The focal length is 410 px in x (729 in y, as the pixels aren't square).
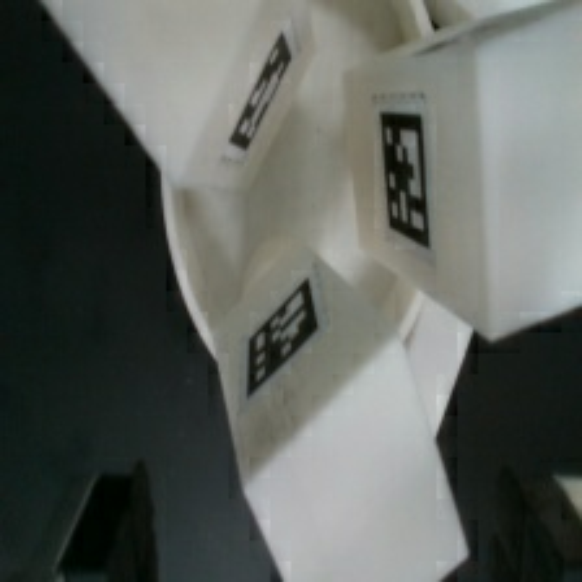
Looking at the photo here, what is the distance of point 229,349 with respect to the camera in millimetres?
123

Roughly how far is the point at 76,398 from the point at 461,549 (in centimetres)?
16.2

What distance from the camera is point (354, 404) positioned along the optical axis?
0.08 meters

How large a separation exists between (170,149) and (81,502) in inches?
1.57

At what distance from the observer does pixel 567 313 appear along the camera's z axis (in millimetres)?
193

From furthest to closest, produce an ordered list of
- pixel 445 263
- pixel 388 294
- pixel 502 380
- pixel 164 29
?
1. pixel 502 380
2. pixel 388 294
3. pixel 445 263
4. pixel 164 29

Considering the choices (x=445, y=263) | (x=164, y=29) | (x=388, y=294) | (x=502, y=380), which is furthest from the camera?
(x=502, y=380)

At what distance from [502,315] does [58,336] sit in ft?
0.56

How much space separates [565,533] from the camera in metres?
0.07

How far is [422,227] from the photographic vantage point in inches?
4.33

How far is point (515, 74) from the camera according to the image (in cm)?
8.1

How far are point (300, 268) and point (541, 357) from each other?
5.47 inches

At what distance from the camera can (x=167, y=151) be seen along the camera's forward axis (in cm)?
7.9

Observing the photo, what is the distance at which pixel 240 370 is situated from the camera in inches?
4.35

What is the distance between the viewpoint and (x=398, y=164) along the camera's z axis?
116mm

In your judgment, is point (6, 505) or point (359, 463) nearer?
point (359, 463)

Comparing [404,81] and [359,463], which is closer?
[359,463]

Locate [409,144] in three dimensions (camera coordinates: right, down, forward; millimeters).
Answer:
(30, -21, 109)

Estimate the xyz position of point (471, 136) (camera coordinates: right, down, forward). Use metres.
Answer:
(0.037, -0.018, 0.086)

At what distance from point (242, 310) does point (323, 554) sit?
59 millimetres

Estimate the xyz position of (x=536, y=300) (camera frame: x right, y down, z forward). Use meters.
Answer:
(0.052, 0.002, 0.089)

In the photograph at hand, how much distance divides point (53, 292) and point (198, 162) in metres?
0.12

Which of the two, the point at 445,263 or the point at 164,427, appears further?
the point at 164,427
